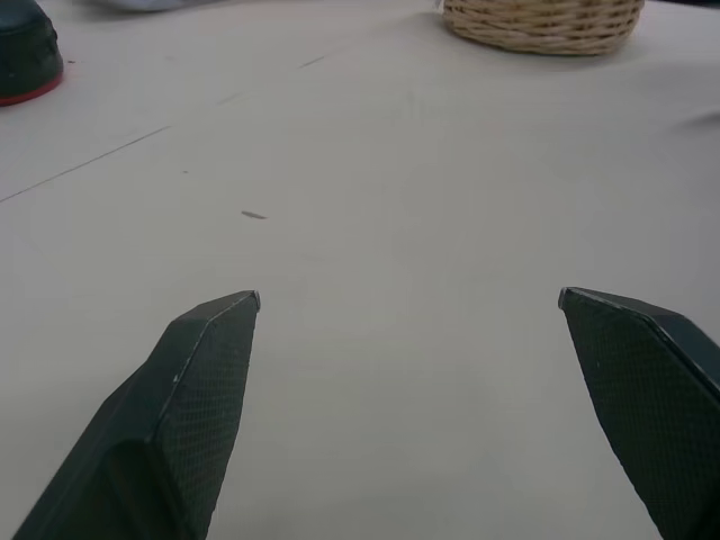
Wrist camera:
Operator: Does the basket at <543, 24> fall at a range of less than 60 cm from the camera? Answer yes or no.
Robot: yes
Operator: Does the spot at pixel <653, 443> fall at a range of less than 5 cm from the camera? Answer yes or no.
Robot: no
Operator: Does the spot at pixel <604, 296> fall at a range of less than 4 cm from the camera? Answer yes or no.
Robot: no
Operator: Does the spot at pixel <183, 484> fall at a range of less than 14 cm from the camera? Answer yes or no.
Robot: yes
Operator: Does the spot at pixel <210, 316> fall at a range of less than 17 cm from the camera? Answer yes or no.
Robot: yes
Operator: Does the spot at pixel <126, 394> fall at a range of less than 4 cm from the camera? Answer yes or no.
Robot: no
